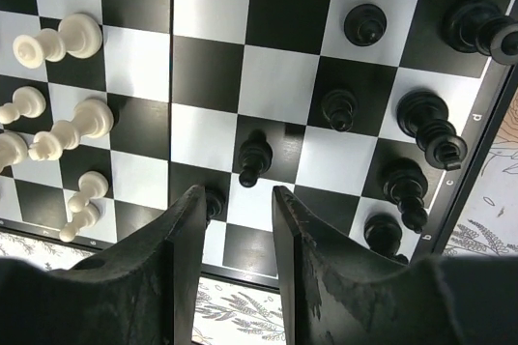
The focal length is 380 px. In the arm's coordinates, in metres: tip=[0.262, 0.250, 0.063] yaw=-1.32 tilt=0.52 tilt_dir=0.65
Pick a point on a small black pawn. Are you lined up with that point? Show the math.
Small black pawn: pixel (403, 180)
Spot straight below the gripper: (244, 178)
Gap right in the picture ≈ 0.068 m
Gap up in the picture ≈ -0.002 m
Picture right, in the arm's axes = (cos(yaw), sin(yaw)) = (cos(-1.32), sin(-1.32)) = (0.248, -0.969)
Picture up, in the arm's axes = (-sin(yaw), cos(yaw)) = (0.969, 0.248)
Move = gap right * picture right + gap up * picture up = 0.068 * (0.248, -0.969) + (-0.002) * (0.969, 0.248) = (0.015, -0.066) m
Goal = tip + move = (0.262, 0.250) + (0.015, -0.066) = (0.277, 0.184) m
Length of the move = sqrt(0.015^2 + (-0.066)^2) = 0.068 m
Lined up (within 0.02 m)? 0.068 >= 0.02, so no
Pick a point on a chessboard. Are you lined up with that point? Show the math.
Chessboard: pixel (220, 11)
Spot straight below the gripper: (244, 178)
Gap right in the picture ≈ -0.013 m
Gap up in the picture ≈ 0.067 m
Picture right, in the arm's axes = (cos(yaw), sin(yaw)) = (cos(-1.32), sin(-1.32)) = (0.248, -0.969)
Picture up, in the arm's axes = (-sin(yaw), cos(yaw)) = (0.969, 0.248)
Move = gap right * picture right + gap up * picture up = -0.013 * (0.248, -0.969) + 0.067 * (0.969, 0.248) = (0.062, 0.029) m
Goal = tip + move = (0.262, 0.250) + (0.062, 0.029) = (0.324, 0.279) m
Length of the move = sqrt(0.062^2 + 0.029^2) = 0.068 m
Lined up (within 0.02 m)? 0.068 >= 0.02, so no
